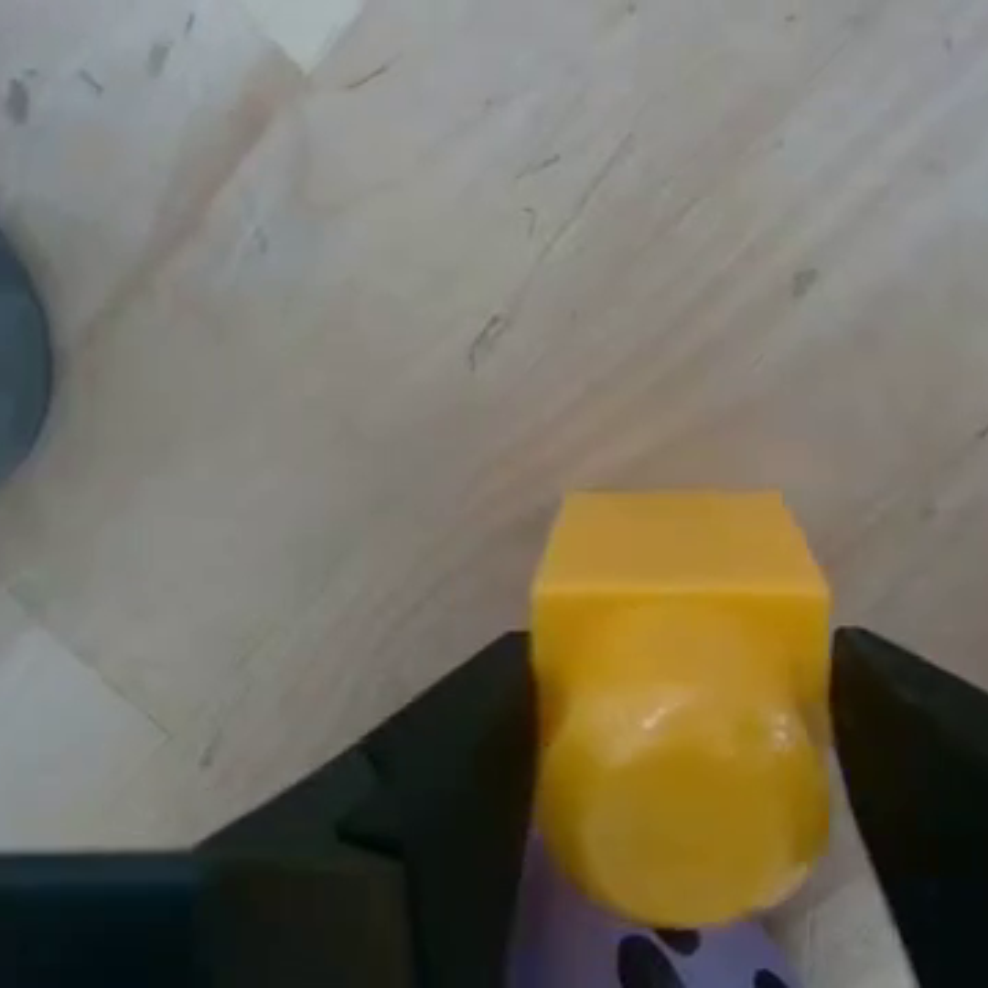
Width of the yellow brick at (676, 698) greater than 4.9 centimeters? No.
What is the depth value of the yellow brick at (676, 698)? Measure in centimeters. 8.0 centimeters.
